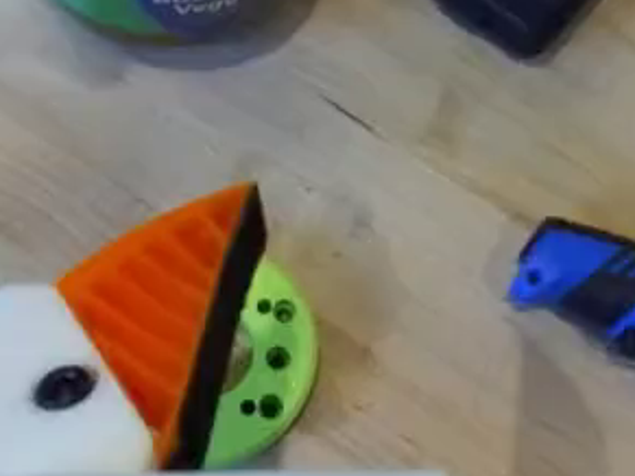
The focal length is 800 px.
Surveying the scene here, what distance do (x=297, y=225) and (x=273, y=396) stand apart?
3.17 inches

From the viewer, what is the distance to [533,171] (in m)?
0.393

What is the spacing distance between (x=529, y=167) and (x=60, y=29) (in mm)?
235

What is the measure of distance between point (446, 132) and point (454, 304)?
8.8 centimetres

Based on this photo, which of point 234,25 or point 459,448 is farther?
point 234,25

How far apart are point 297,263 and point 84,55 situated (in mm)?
140

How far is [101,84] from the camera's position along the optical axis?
38.4 cm

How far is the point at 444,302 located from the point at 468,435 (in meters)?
0.059

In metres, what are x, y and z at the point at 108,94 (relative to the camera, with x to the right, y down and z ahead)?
(-0.095, -0.067, 0.383)

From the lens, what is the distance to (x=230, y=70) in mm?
393

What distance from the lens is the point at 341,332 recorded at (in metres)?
0.360

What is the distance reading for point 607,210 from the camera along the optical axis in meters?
0.391

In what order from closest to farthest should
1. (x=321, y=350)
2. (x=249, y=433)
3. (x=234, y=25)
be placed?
(x=249, y=433), (x=321, y=350), (x=234, y=25)

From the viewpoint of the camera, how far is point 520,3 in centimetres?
37.0

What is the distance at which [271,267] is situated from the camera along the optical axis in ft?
1.126

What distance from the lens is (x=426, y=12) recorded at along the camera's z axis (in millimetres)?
416

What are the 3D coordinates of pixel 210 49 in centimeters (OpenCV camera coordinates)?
(-5.1, -9.2, 39.5)

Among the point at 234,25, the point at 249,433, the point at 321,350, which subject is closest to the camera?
the point at 249,433

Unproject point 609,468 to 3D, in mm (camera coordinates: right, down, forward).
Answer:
(131, 104, 352)

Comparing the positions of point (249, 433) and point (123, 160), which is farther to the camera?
point (123, 160)

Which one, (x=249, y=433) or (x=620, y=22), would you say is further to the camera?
(x=620, y=22)

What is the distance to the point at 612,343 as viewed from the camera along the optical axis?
0.365 m

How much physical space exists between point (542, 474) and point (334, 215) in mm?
148
